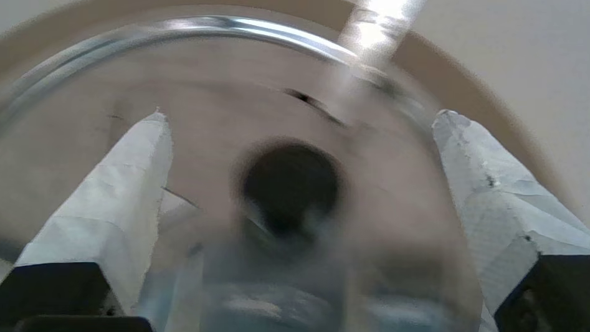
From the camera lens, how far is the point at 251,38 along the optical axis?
22.6 centimetres

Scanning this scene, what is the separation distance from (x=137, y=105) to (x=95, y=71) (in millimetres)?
32

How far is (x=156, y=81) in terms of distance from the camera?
8.21 inches

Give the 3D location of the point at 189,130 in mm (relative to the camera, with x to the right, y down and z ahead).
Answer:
(-53, -18, 198)

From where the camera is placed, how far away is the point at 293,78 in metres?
0.219

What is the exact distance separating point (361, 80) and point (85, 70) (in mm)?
148

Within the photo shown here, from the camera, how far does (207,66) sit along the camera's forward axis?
0.216 meters

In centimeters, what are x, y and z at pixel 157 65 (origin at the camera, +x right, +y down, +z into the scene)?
(-7.4, -5.4, 21.3)

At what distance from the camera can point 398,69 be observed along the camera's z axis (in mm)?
228

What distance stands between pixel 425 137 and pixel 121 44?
0.170 metres

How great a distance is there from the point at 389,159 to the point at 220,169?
0.084m

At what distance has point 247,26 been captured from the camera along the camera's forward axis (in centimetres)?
22.8

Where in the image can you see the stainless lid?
(194, 105)

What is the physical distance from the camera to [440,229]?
0.192 meters

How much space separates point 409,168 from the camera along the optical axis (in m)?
0.206
